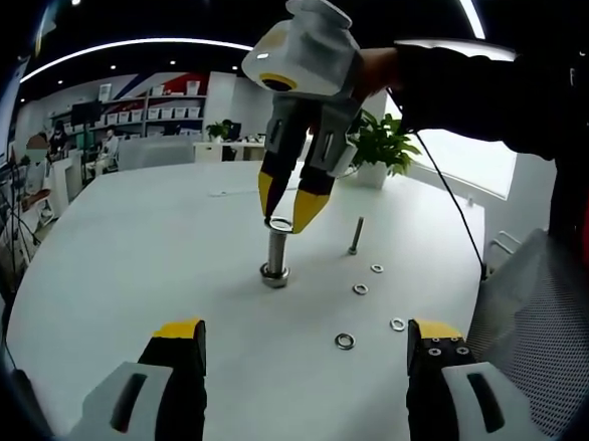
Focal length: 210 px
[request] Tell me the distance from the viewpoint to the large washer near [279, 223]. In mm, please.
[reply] 221 millimeters
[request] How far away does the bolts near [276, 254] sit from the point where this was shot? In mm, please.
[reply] 228 millimeters
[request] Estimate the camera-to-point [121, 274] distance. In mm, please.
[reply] 199 millimeters
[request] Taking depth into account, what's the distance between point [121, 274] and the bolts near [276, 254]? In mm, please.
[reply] 209 millimeters
